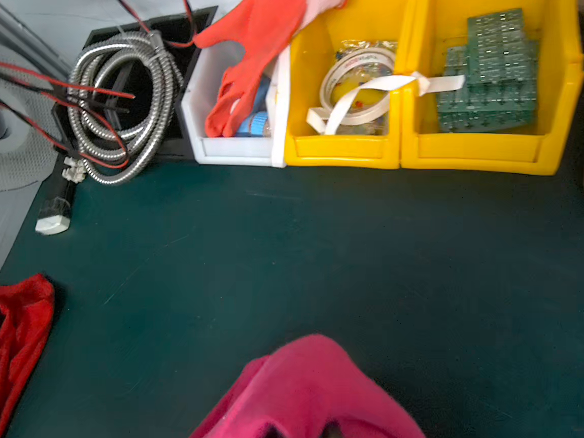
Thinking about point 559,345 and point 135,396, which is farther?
point 135,396

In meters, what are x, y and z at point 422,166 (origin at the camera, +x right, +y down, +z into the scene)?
(0.122, -0.045, 0.324)

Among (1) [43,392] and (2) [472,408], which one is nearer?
(2) [472,408]

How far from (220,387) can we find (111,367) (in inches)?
5.83

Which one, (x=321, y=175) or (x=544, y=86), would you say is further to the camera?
(x=321, y=175)

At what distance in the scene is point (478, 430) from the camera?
0.248 meters

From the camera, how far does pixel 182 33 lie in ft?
1.512

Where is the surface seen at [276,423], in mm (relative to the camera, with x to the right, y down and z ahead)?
(-4, 43, 75)

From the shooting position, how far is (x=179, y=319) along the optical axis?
37.9 centimetres

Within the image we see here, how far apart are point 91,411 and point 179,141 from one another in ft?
1.011

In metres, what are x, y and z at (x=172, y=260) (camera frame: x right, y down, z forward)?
(-0.148, 0.049, 0.417)

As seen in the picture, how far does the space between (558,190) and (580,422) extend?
0.172 meters

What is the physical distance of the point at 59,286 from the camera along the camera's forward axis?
0.469 m

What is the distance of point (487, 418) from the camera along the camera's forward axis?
0.250 metres

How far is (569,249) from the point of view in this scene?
0.915 ft

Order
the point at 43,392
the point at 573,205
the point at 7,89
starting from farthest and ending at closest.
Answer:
the point at 7,89
the point at 43,392
the point at 573,205

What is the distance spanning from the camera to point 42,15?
0.539 meters

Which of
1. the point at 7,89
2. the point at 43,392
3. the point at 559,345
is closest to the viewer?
the point at 559,345

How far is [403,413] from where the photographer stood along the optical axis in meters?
0.105

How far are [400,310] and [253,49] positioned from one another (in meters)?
0.290

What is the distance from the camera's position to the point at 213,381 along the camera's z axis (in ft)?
1.093

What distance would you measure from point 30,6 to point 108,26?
0.389 ft

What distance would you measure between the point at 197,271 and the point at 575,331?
35.6 cm
